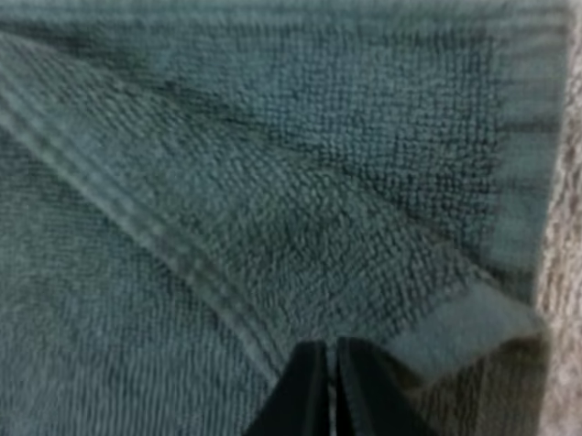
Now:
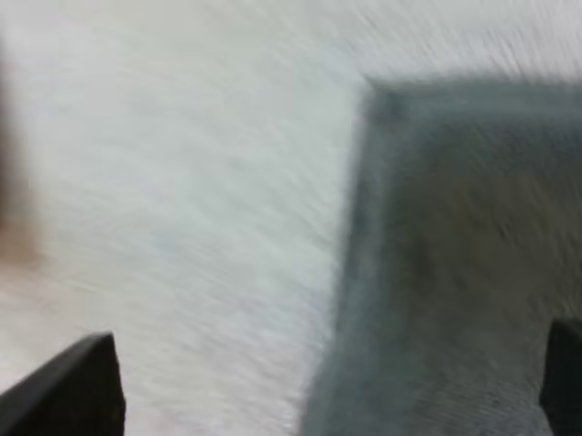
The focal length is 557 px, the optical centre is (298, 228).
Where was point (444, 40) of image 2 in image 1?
out of view
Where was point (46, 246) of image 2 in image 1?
out of view
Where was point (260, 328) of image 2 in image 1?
out of view
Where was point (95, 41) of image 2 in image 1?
out of view
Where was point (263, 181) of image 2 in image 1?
out of view
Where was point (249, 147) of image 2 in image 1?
out of view
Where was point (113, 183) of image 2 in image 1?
out of view
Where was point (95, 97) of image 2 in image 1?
out of view
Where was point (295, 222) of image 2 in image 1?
out of view
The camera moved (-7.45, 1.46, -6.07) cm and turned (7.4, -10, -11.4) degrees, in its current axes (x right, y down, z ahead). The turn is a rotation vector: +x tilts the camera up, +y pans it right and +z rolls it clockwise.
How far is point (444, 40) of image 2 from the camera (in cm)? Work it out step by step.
Same point in image 1: out of view, so can't triangulate
Depth by eye ≈ 19.6 cm
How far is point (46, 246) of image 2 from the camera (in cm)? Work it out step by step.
Same point in image 1: out of view, so can't triangulate
Depth by eye ≈ 31.5 cm
